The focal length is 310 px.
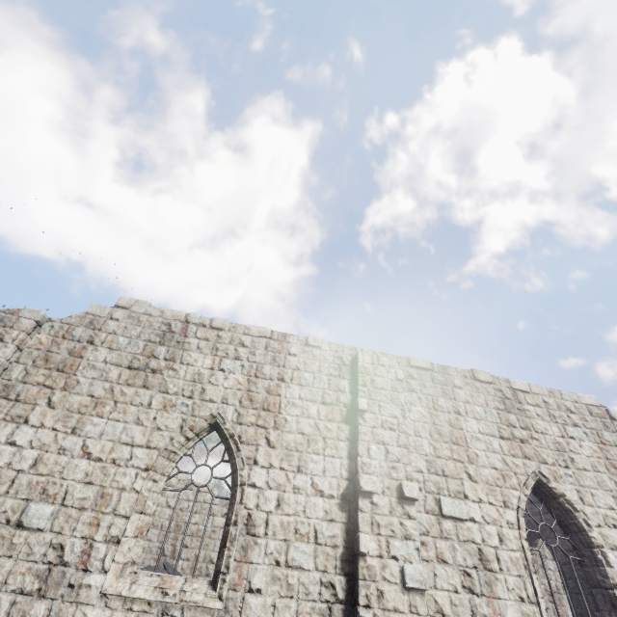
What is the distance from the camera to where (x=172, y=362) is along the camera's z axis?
8062 millimetres

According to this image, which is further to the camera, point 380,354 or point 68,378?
point 380,354

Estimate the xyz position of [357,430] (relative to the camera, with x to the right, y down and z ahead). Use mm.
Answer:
(1192, 2986, 7555)

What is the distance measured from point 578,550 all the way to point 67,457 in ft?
38.5

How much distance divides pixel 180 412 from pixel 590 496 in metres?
10.4

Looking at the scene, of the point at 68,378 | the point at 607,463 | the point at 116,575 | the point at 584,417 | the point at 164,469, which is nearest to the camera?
the point at 116,575

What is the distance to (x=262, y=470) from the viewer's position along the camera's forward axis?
6.86 metres

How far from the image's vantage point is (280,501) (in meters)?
6.57

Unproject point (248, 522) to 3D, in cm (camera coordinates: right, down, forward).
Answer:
(-122, 434, 627)

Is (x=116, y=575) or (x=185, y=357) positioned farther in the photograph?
(x=185, y=357)

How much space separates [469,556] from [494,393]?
439cm

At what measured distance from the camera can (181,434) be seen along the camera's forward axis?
277 inches

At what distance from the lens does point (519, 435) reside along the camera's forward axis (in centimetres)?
855

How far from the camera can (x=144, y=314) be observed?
8797mm

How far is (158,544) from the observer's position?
1315 centimetres

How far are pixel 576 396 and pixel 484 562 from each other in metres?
6.24

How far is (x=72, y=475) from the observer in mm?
6230

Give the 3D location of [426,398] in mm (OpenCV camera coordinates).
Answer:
(3326, 2538, 8688)

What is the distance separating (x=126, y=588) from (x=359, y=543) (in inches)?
167

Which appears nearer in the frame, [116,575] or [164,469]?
[116,575]

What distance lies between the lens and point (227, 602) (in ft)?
18.1

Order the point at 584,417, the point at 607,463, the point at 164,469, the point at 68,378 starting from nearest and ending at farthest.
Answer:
1. the point at 164,469
2. the point at 68,378
3. the point at 607,463
4. the point at 584,417

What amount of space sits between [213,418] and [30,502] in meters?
3.53
